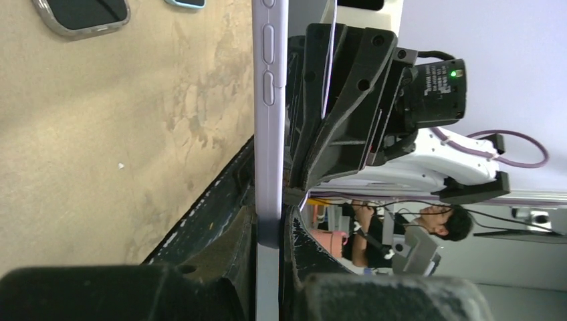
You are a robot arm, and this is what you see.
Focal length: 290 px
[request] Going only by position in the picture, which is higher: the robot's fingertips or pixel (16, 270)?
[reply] the robot's fingertips
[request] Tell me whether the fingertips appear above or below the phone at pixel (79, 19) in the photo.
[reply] below
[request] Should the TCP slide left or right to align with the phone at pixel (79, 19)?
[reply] left
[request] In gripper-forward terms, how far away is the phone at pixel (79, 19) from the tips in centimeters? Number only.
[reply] 13.5
